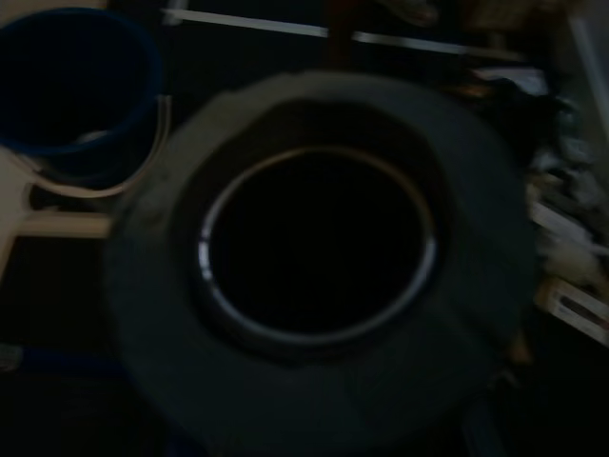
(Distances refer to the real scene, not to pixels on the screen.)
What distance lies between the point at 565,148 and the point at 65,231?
42.33 inches

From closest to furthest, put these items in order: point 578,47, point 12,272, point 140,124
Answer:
point 140,124, point 12,272, point 578,47

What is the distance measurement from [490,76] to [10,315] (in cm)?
115.2

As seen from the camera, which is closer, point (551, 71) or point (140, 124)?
point (140, 124)

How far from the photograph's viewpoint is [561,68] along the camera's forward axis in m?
0.96

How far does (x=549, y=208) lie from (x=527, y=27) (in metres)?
0.56

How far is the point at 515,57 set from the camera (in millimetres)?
1009

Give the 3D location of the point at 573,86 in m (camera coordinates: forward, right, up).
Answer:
(0.922, 0.644, 0.326)

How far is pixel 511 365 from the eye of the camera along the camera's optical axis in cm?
66.6

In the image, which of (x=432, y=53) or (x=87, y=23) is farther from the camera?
(x=432, y=53)

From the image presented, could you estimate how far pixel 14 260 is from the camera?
703 millimetres

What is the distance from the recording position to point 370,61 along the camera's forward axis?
3.158ft

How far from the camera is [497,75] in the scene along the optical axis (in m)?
0.96

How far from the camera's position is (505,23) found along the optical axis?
1.02 meters

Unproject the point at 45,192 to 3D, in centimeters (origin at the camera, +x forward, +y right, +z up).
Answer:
(76.1, -52.1, 5.8)

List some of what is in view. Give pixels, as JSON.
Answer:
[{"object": "round dark ring", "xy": [318, 252]}]

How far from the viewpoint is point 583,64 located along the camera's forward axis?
898 mm

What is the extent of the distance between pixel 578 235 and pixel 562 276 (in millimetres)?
95
